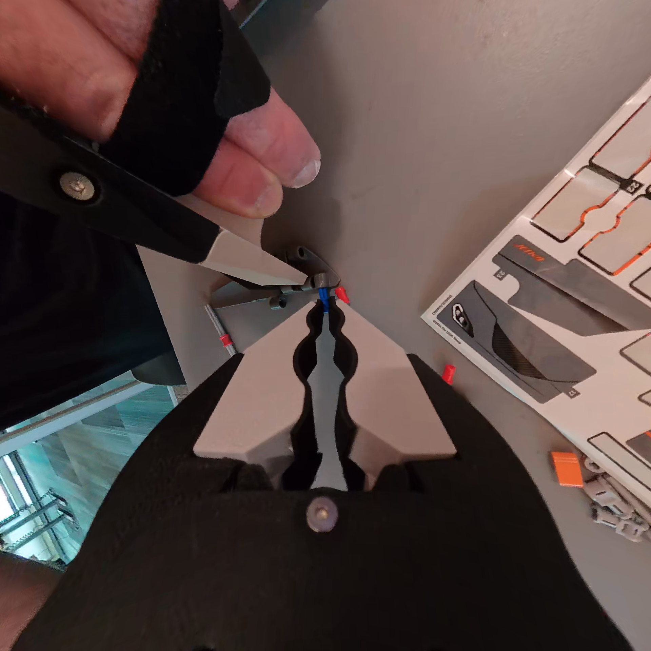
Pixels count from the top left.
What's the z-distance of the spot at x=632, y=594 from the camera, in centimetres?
Depth: 12.5 cm.

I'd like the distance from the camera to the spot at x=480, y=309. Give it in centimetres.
Around 11.9 cm.

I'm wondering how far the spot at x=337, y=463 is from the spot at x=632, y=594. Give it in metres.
Estimated: 0.150 m.

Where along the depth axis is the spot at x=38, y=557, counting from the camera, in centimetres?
385.9 cm, roughly.

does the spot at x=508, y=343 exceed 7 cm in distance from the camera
Yes.

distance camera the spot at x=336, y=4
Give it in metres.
Around 0.116 m.

